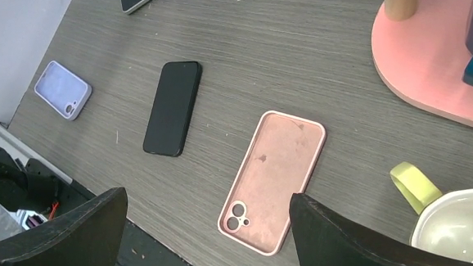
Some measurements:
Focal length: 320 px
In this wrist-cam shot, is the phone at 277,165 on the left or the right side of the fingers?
right
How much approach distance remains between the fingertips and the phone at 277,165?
0.162m
